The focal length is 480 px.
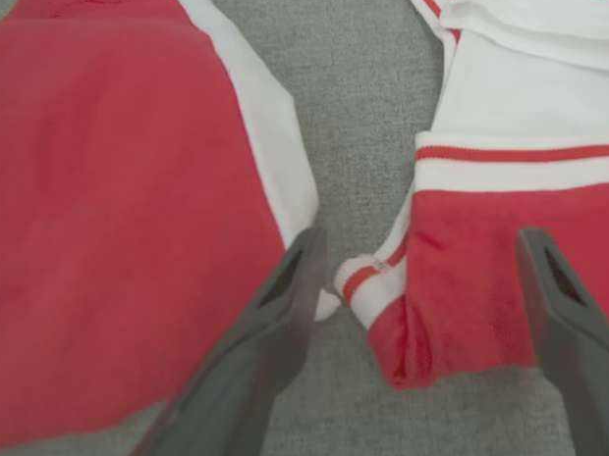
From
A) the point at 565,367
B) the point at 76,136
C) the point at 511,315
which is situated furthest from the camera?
the point at 76,136

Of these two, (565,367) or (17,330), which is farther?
(17,330)

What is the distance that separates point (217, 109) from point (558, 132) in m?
0.087

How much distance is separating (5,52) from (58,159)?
1.69 inches

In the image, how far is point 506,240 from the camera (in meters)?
0.108

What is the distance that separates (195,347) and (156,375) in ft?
0.036

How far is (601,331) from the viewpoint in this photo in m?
0.068

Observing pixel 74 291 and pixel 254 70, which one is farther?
pixel 254 70

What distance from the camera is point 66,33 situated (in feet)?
0.472

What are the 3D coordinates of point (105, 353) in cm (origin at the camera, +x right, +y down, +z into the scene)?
(-4.0, 2.5, 11.0)

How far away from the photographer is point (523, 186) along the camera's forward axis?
0.111 m

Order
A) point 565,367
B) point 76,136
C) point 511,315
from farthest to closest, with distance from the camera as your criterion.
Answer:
point 76,136
point 511,315
point 565,367

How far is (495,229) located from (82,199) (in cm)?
9.3

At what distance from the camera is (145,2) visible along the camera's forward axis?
0.175 meters

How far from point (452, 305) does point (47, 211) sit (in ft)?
0.301

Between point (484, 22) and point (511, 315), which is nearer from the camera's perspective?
point (511, 315)

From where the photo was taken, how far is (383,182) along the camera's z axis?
134mm

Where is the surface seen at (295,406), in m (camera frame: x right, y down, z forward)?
(-0.002, 0.041, 0.117)

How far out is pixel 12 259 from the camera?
11.9 cm

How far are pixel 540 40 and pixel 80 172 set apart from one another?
12.7 centimetres

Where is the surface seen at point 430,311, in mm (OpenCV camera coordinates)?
(28, 19, 104)

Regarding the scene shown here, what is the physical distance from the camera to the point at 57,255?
0.114 metres

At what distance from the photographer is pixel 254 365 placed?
0.258ft
